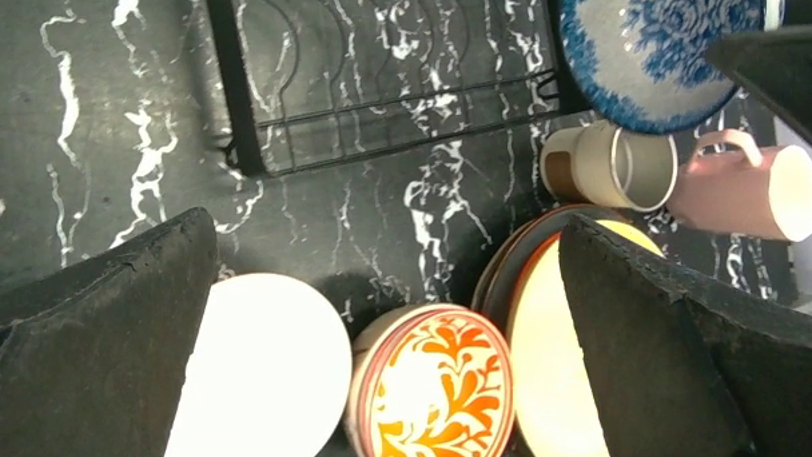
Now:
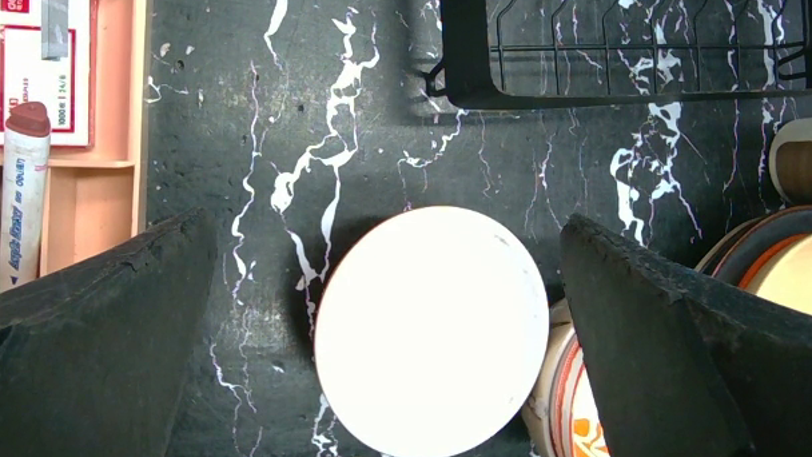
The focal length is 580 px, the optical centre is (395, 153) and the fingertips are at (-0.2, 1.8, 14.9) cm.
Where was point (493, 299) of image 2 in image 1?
[300, 345]
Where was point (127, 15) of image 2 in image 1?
out of view
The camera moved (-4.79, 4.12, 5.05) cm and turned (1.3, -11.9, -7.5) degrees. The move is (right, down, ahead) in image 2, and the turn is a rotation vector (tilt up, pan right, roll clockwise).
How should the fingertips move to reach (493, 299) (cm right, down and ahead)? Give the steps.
Match in image 1: (300, 345)
Lens distortion: small
Without the rotation = (300, 345) rotated by (-1.3, 11.9, 7.5) degrees = (396, 350)
Parallax in x = 396 - 493 = -97 px
Pixels from centre = 396 - 395 = 1 px
Depth = (focal length * move right - pixels from centre * move ahead) / parallax = (580 * (-4.79) - 1 * 5.05) / (-97) = (-2778.2 - 5.05) / (-97) = -2783.25 / (-97) = 28.7 cm
Right of the camera = (x - centre x) * depth / focal length = (493 - 395) * 28.7 / 580 = 4.8 cm
Down from the camera = (y - centre y) * depth / focal length = (299 - 153) * 28.7 / 580 = 7.2 cm
From the fingertips = (right, down, depth) - fingertips = (4.8, 7.2, 28.7) - (-0.2, 1.8, 14.9) = (5.0, 5.4, 13.8) cm
If I closed now, would that point be between the fingertips? no
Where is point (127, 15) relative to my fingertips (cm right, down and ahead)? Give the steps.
Match in image 1: out of view, so can't triangulate
Depth: about 24.7 cm
Right of the camera: about -11.5 cm
Down from the camera: about -6.0 cm
From the fingertips = (right, down, depth) - fingertips = (-11.5, -6.0, 24.7) - (-0.2, 1.8, 14.9) = (-11.3, -7.8, 9.8) cm
If I closed now, would that point be between the fingertips? no
